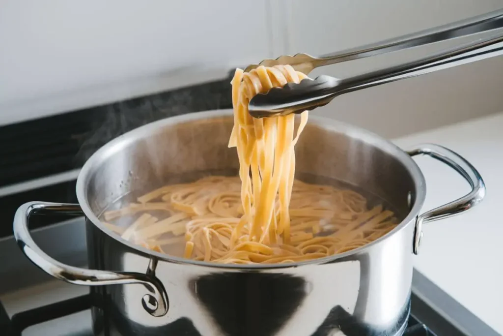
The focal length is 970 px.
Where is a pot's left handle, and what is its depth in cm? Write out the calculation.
Pixel: (80, 274)
Edges: (15, 219), (167, 309)
Size in pixels = √((167 - 15)² + (309 - 219)²) = 177 px
Physical size ≈ 10.5 cm
Distance = focal length × physical size / size in pixels = 970 × 10.5 / 177 = 57.5 cm
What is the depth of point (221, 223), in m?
0.717
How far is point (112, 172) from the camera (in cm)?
72.2
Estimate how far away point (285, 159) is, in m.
0.702
